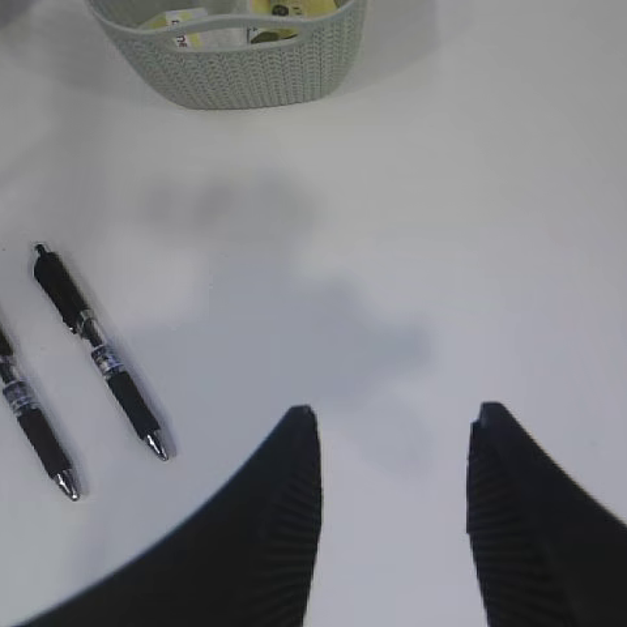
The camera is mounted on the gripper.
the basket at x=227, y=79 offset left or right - 8.8 cm left
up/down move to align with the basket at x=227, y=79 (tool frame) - 3.0 cm up
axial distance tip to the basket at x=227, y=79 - 28.7 cm
